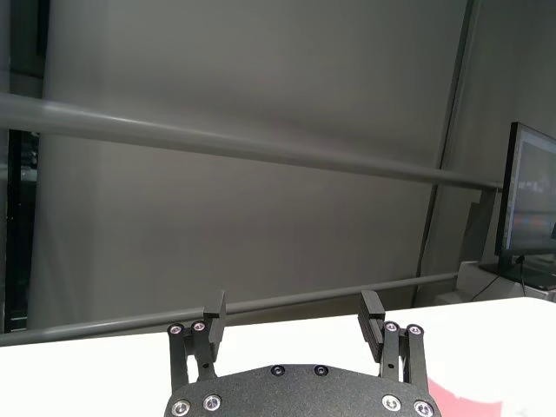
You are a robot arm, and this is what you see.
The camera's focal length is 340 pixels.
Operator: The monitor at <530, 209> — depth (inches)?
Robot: 38.9 inches
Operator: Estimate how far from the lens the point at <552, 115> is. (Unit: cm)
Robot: 190.9 centimetres
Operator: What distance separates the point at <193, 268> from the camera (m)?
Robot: 0.866 metres
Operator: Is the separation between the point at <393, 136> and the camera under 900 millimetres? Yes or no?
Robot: no
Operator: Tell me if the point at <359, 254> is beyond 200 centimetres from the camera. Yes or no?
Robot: no
